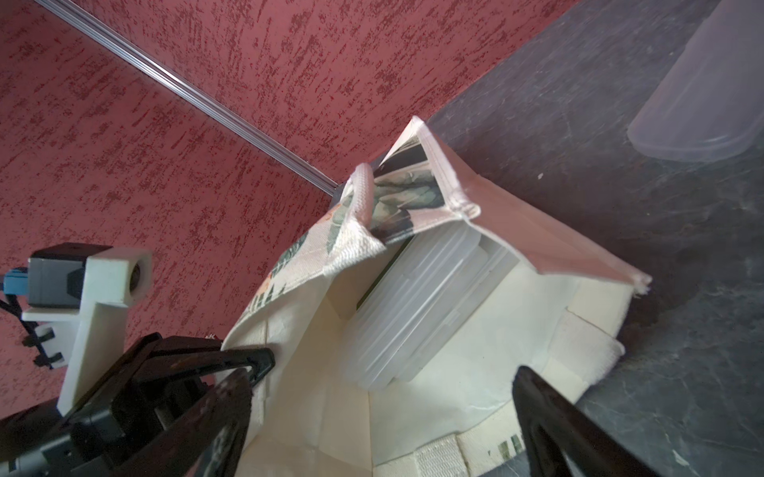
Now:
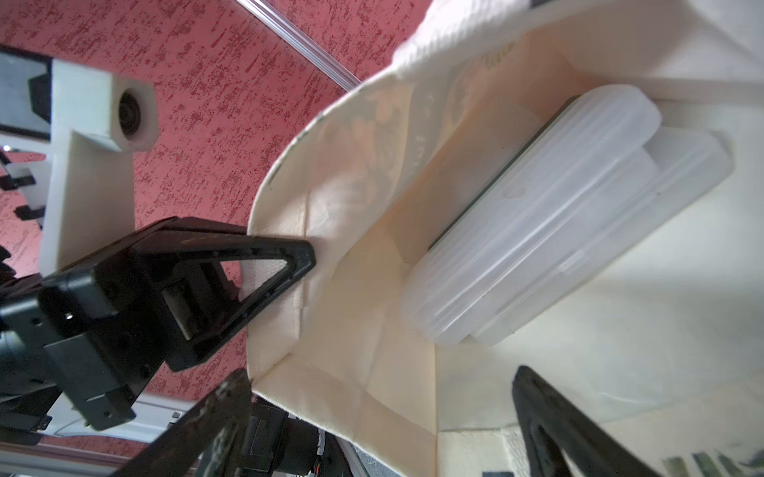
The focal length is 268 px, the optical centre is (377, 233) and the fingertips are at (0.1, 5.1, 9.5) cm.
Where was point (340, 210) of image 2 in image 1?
[292, 320]
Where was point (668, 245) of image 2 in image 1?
[501, 299]
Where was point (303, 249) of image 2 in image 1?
[265, 355]
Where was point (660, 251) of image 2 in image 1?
[497, 303]
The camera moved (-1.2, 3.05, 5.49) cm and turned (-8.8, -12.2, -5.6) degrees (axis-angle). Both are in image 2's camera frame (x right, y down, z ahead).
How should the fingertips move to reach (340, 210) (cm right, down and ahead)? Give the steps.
In image 1: (292, 320)
Lens distortion: small, but non-square pixels can throw off triangulation
Estimated depth ≈ 15.1 cm
Right of the camera = (x − centre x) × depth ÷ focal length = (340 − 377) × 15.1 ÷ 268 = -2.1 cm
Down from the camera = (y − centre y) × depth ÷ focal length = (210 − 233) × 15.1 ÷ 268 = -1.3 cm
From the fingertips = (right, down, depth) − fingertips = (-2.1, -1.3, 15.1) − (0.1, 5.1, 9.5) = (-2.2, -6.4, 5.6) cm
If I closed now, would that point be between the fingertips? no
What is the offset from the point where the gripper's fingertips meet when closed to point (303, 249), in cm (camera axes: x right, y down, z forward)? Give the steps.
In image 1: (265, 355)
Lens distortion: small, but non-square pixels can throw off triangulation
Estimated depth ≈ 14.9 cm
Right of the camera = (x − centre x) × depth ÷ focal length = (303 − 377) × 14.9 ÷ 268 = -4.1 cm
Down from the camera = (y − centre y) × depth ÷ focal length = (249 − 233) × 14.9 ÷ 268 = 0.9 cm
From the fingertips = (right, down, depth) − fingertips = (-4.1, 0.9, 14.9) − (0.1, 5.1, 9.5) = (-4.2, -4.2, 5.4) cm
If I closed now, would that point be between the fingertips? no
